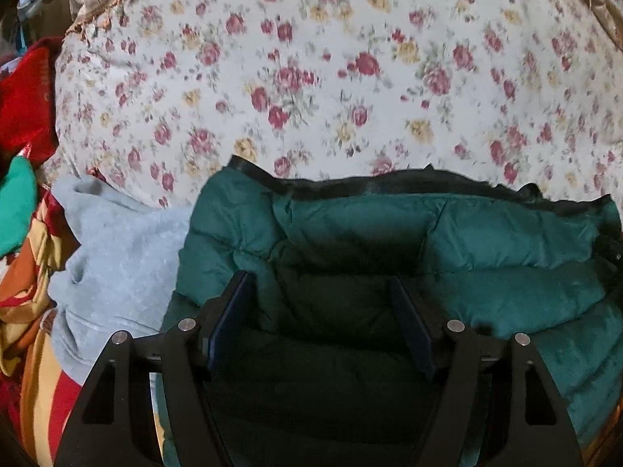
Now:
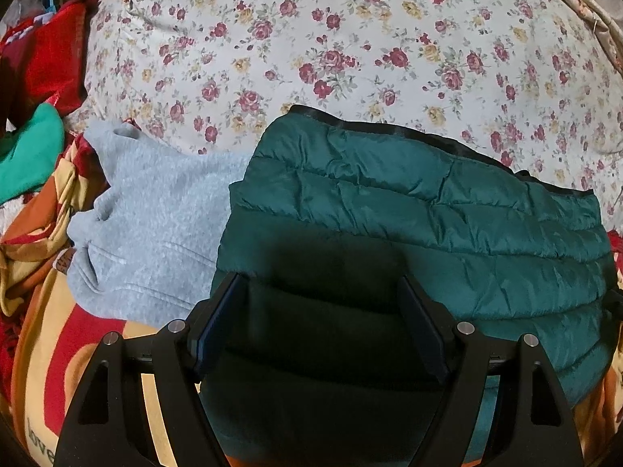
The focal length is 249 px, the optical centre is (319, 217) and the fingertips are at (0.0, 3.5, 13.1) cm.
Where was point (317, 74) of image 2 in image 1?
[271, 99]
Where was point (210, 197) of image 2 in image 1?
[164, 261]
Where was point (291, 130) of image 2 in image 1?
[227, 195]
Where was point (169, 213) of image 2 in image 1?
[130, 278]
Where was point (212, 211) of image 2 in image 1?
[167, 278]
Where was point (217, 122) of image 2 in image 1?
[172, 167]
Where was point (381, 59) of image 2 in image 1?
[346, 69]
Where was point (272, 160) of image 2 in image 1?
[205, 237]
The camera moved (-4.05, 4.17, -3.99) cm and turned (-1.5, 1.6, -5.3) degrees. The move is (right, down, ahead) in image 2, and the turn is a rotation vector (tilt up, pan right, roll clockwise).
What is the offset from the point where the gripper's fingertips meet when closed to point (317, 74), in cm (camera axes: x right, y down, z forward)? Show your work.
In image 1: (271, 99)
Lens distortion: too large to triangulate
Estimated depth ~ 26.1 cm
Right of the camera ~ -0.2 cm
Down from the camera ~ -17.0 cm
Offset = (right, down, depth) - fingertips = (-0.2, -17.0, 26.1) - (0.0, 3.5, 13.1) = (-0.2, -20.5, 13.0) cm
Is that point where the fingertips would close? no
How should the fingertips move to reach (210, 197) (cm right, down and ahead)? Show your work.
In image 1: (164, 261)
Lens distortion: too large to triangulate
Estimated depth ~ 22.6 cm
Right of the camera ~ -10.6 cm
Down from the camera ~ -2.0 cm
Offset = (right, down, depth) - fingertips = (-10.6, -2.0, 22.6) - (0.0, 3.5, 13.1) = (-10.6, -5.5, 9.5) cm
Is that point where the fingertips would close? no
